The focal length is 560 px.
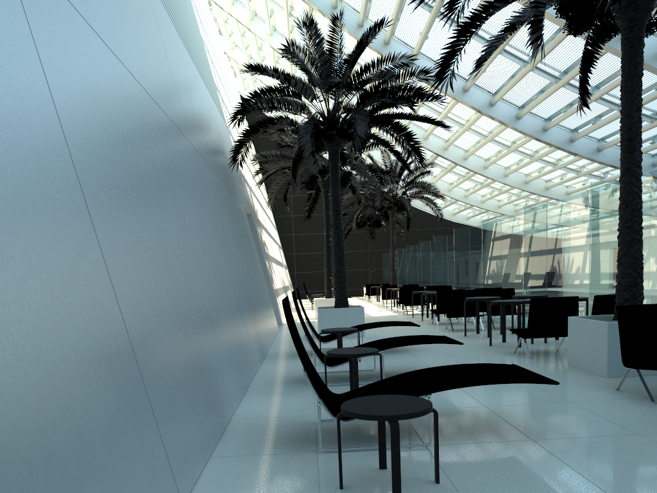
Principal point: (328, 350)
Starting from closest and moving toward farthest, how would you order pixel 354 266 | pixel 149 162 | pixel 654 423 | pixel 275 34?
pixel 654 423
pixel 149 162
pixel 275 34
pixel 354 266

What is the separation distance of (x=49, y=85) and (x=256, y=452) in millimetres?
2701

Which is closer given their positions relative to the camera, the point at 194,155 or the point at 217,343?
the point at 217,343

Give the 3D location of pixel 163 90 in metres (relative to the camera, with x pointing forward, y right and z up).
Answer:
(6.64, -1.95, 3.09)

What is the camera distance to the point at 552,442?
417cm

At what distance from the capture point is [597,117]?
1670 centimetres

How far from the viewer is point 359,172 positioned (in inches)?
631

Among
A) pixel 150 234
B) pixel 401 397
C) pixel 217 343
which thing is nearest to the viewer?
pixel 401 397

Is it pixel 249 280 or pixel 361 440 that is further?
pixel 249 280

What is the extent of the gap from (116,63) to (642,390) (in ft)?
19.1

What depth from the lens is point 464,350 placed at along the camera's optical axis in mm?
9278

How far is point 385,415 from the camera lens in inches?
124

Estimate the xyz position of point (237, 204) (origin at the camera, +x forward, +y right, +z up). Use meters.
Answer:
(12.21, -2.00, 3.19)

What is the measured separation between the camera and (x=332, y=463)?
12.9 ft

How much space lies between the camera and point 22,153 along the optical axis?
2.44 metres

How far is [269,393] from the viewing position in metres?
6.49

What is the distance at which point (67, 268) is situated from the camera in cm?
258

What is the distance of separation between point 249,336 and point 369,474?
493 cm

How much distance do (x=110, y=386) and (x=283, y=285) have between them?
2114 centimetres

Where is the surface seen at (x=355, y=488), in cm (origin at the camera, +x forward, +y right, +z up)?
(344, 17, -85)

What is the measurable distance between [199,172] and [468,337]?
19.8 feet

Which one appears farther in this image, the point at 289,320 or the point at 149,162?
the point at 149,162

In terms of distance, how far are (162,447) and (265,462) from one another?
0.99m
